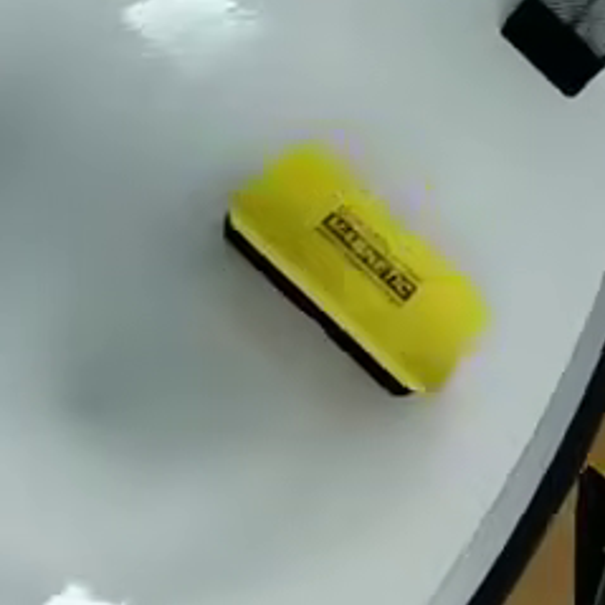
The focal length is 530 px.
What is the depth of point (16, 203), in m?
0.211
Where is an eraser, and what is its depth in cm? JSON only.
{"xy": [355, 267], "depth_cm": 20.4}
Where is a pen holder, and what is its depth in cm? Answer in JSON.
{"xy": [586, 8], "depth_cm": 27.7}
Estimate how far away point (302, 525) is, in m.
0.185
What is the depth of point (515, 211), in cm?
26.6
